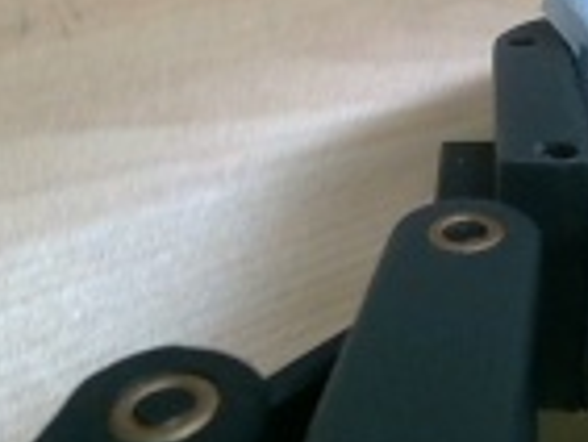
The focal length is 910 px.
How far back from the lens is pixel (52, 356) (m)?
0.19m

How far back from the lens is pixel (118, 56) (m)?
0.22m

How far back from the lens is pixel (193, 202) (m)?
0.21m

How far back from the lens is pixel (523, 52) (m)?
0.11m

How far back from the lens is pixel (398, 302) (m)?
0.07m

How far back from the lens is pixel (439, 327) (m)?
0.07m

